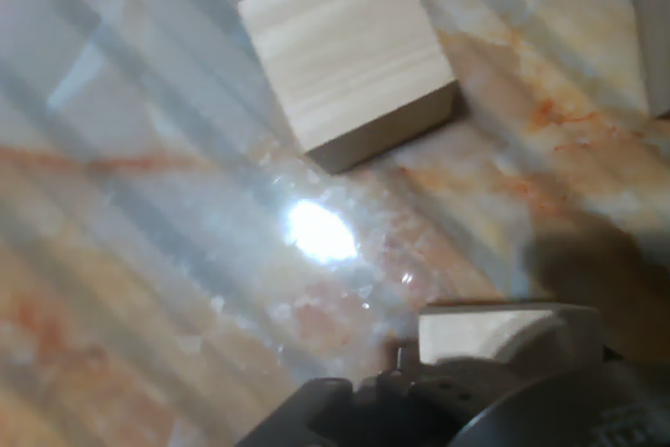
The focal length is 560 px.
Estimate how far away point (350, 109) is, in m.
0.199
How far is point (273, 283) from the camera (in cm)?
25.5
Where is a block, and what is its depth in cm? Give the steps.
Position in the image: (360, 76)
Opposite edges: (273, 91), (437, 41)
Span in the image = √((437 - 273)² + (91 - 41)²) = 171 px
Physical span ≈ 6.1 cm
Distance from the camera = focal length × physical span / span in the image = 560 × 6.1 / 171 = 20.0 cm
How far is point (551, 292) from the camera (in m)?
0.252
